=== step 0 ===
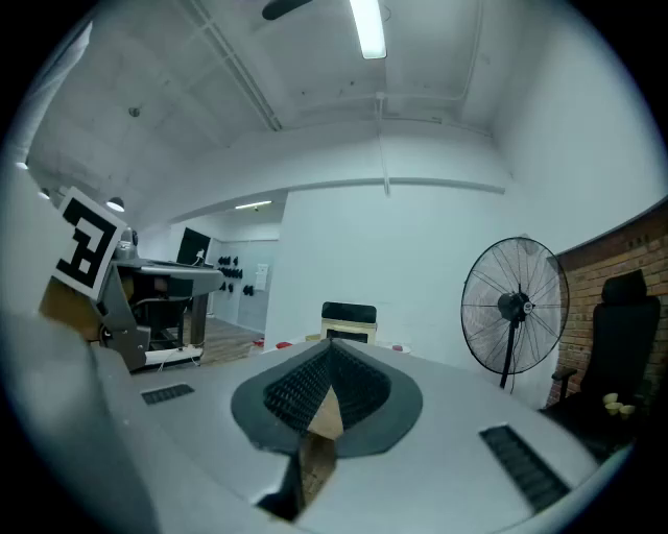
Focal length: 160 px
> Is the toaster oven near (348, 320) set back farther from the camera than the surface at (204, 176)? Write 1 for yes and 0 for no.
0
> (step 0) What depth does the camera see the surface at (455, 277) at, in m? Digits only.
1.00
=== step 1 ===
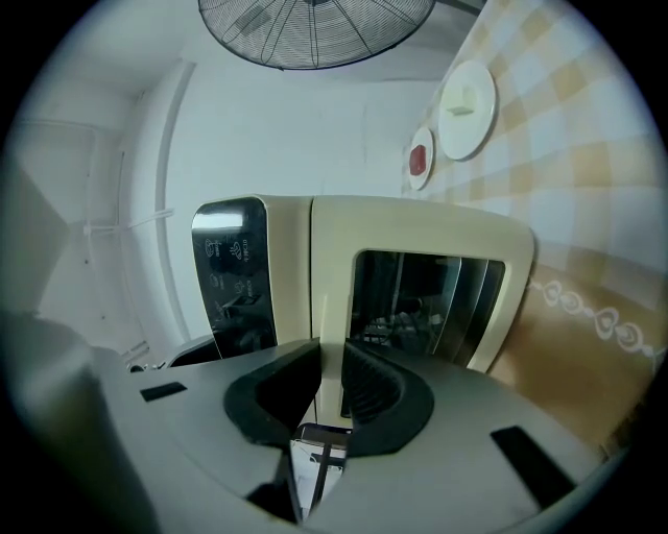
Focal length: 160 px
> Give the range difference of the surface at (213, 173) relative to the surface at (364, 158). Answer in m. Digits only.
0.10
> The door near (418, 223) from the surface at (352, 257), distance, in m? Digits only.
0.05
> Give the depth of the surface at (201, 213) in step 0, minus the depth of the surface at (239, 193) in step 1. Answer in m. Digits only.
1.58
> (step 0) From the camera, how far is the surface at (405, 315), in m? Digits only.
1.04
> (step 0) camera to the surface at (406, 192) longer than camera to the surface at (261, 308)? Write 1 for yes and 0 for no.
0
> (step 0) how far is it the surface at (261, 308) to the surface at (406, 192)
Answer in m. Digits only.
3.76
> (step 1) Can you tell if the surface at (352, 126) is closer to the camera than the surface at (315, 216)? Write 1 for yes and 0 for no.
0
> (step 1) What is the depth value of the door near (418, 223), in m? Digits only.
0.09
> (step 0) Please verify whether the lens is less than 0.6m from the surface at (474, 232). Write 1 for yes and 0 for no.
0
